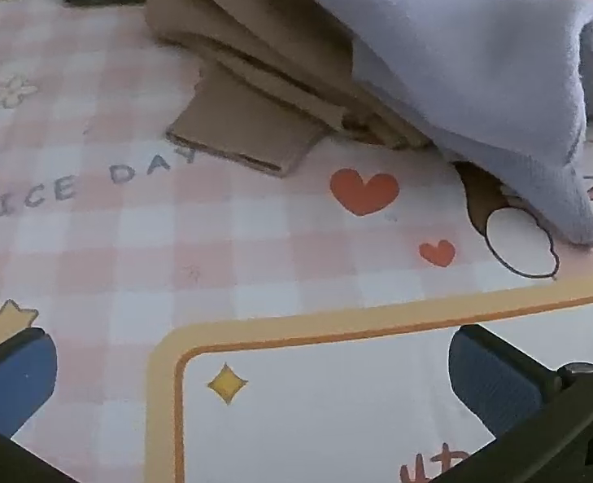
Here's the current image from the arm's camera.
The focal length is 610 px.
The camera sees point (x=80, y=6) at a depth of 438 millimeters.
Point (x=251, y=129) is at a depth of 321 millimeters.
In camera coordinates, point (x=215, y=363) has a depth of 230 millimeters.
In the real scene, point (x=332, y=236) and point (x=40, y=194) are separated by 149 millimeters, point to point.
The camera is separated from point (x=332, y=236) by 277 millimeters.
